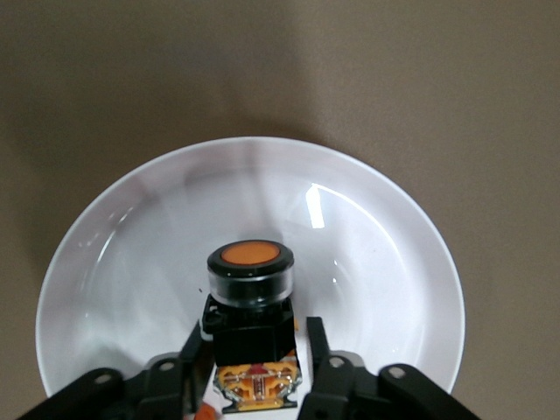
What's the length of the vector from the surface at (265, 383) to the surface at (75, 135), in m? 0.129 metres
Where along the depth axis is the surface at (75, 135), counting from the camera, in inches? 5.5 inches
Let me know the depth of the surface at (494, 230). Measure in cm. 16.3 centimetres
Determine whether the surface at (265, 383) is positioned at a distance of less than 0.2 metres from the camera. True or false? True
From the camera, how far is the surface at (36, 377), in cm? 16.3 centimetres
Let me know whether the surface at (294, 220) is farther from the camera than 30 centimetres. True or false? False
